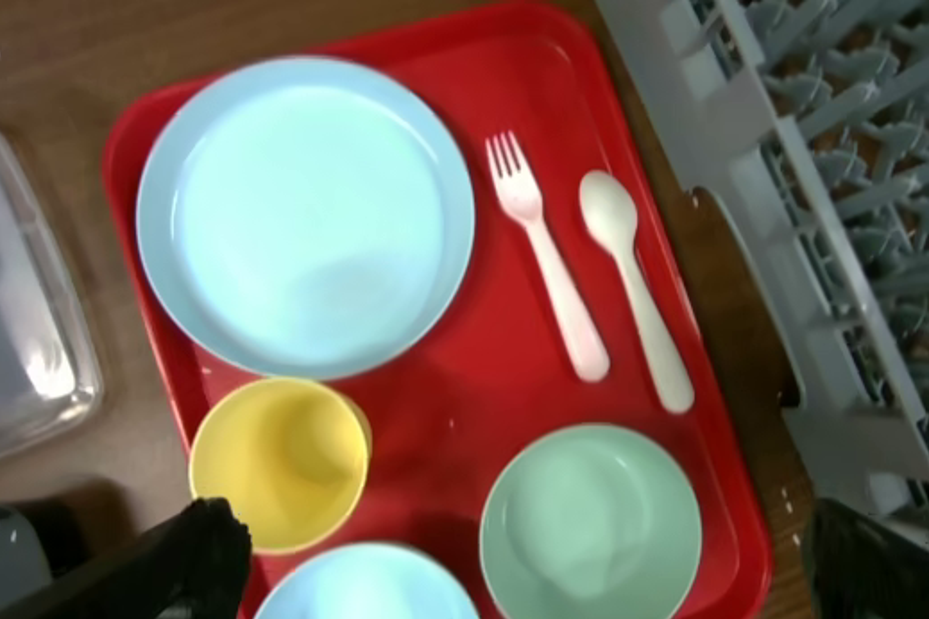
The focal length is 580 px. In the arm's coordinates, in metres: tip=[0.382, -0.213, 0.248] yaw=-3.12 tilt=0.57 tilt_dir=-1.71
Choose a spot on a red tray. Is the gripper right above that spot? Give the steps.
Red tray: at (435, 430)
Going straight down, the gripper lands at: (479, 423)
Offset right in the image: about -0.025 m
Offset up in the image: about -0.003 m
Image right, in the arm's axes = (cos(yaw), sin(yaw)) = (cos(-3.12), sin(-3.12)) = (-1.000, -0.022)
Image up, in the arm's axes = (-sin(yaw), cos(yaw)) = (0.022, -1.000)
Move = offset right * image right + offset up * image up = -0.025 * (-1.000, -0.022) + (-0.003) * (0.022, -1.000) = (0.025, 0.004) m
Goal = tip + move = (0.382, -0.213) + (0.025, 0.004) = (0.407, -0.209) m
Length of the move = sqrt(0.025^2 + 0.004^2) = 0.025 m
Lined up (within 0.02 m)? 0.025 >= 0.02, so no
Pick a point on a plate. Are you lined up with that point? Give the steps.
Plate: at (306, 215)
Going straight down, the gripper lands at: (479, 423)
Offset right in the image: about -0.103 m
Offset up in the image: about 0.121 m
Image right, in the arm's axes = (cos(yaw), sin(yaw)) = (cos(-3.12), sin(-3.12)) = (-1.000, -0.022)
Image up, in the arm's axes = (-sin(yaw), cos(yaw)) = (0.022, -1.000)
Move = offset right * image right + offset up * image up = -0.103 * (-1.000, -0.022) + 0.121 * (0.022, -1.000) = (0.106, -0.119) m
Goal = tip + move = (0.382, -0.213) + (0.106, -0.119) = (0.488, -0.332) m
Length of the move = sqrt(0.106^2 + (-0.119)^2) = 0.159 m
Lined up (within 0.02 m)? 0.159 >= 0.02, so no
